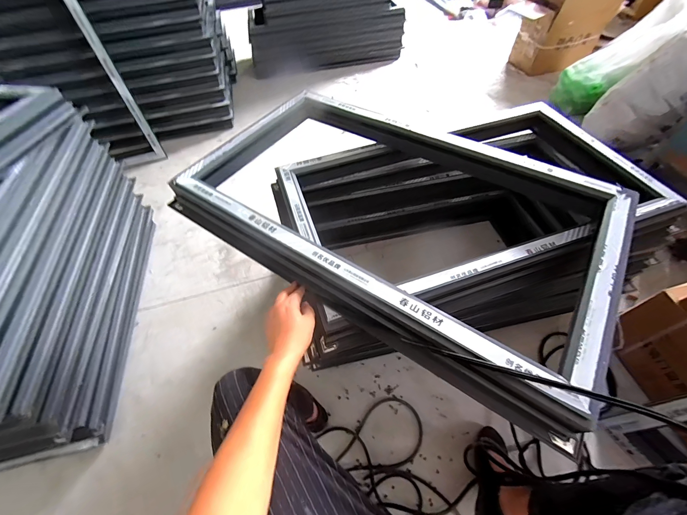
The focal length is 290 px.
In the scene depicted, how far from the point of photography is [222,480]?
11.25 inches

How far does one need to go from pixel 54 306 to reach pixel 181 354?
1.227 ft

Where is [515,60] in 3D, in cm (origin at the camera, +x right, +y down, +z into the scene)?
(119.0, -136.5, 201.6)

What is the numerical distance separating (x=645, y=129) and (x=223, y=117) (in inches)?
85.42

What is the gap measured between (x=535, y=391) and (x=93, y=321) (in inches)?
43.57

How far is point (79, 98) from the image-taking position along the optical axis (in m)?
1.474

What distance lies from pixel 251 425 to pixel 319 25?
8.267 feet

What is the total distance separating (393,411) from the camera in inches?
33.62

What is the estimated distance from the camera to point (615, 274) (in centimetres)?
47.6

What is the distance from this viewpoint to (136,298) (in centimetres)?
109.7

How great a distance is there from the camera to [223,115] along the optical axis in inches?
68.33

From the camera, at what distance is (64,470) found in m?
0.779

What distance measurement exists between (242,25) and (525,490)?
9.209ft

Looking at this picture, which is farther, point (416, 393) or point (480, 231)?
point (480, 231)

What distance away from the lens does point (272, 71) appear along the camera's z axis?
7.106 feet

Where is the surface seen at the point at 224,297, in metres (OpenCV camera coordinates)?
(-0.458, 0.152, 1.119)

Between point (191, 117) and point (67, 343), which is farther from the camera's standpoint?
point (191, 117)

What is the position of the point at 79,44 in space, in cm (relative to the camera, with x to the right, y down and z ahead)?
(-124.1, -100.2, 136.9)

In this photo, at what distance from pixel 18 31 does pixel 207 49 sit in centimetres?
73.0

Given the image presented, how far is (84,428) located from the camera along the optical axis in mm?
764

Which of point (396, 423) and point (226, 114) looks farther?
point (226, 114)

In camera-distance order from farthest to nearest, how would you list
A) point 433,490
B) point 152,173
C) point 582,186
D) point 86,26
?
1. point 152,173
2. point 86,26
3. point 433,490
4. point 582,186

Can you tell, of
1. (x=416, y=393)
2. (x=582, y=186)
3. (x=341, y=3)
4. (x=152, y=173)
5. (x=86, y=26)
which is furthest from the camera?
(x=341, y=3)
